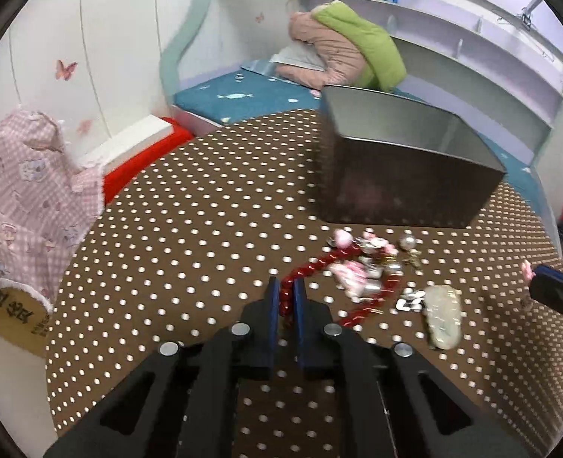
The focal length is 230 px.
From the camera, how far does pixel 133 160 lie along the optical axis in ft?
2.704

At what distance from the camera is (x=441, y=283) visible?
12.8 centimetres

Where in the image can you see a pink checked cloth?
[27,197]

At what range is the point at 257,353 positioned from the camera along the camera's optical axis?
0.069 m

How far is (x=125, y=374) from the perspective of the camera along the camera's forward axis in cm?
9.1

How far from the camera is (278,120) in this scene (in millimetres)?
252

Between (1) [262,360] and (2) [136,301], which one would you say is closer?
(1) [262,360]

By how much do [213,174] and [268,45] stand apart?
5.386 ft

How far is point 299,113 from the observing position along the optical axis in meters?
0.265

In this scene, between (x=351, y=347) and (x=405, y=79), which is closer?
(x=351, y=347)

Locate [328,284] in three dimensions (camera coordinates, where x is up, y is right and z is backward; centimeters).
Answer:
(-3.3, 2.8, -13.2)

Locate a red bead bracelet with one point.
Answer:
(315, 267)

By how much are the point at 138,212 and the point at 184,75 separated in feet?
4.210

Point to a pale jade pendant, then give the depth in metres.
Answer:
(442, 316), 0.107 metres

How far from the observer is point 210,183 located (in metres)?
0.184

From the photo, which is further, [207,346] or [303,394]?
[303,394]

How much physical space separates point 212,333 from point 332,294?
0.072 metres

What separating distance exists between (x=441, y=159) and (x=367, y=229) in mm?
73

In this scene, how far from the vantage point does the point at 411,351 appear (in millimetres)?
59

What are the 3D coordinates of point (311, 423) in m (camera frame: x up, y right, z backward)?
(-0.097, 0.014, -0.083)
